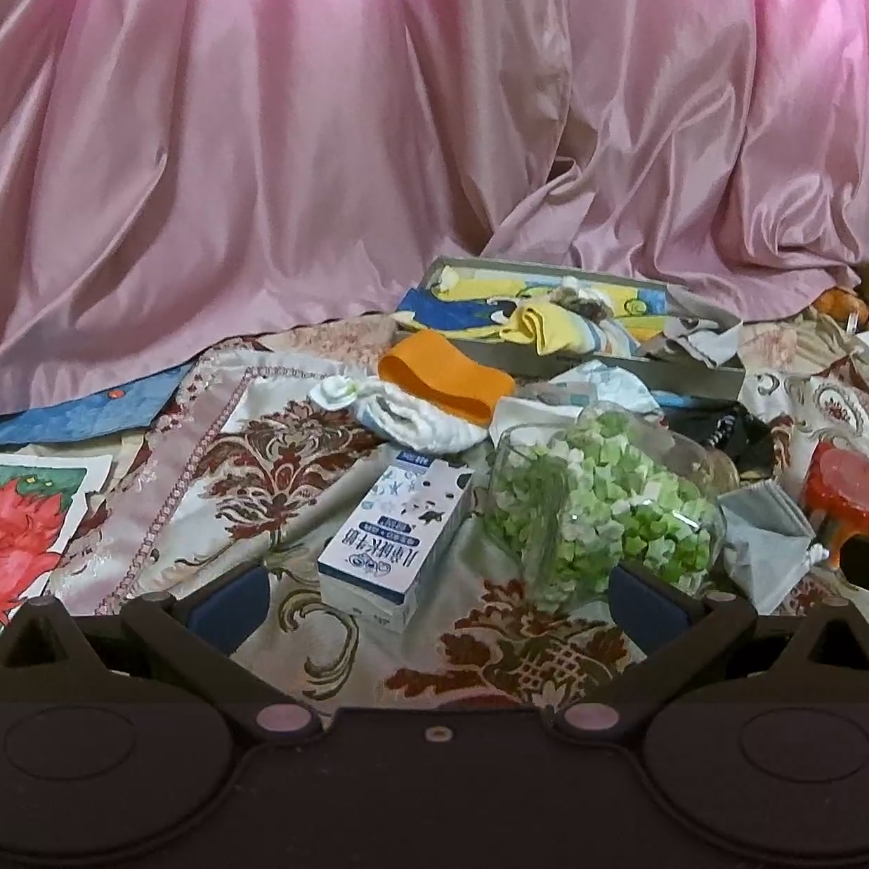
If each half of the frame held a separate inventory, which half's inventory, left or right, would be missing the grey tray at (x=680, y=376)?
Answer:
left
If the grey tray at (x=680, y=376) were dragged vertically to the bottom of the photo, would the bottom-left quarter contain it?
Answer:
no
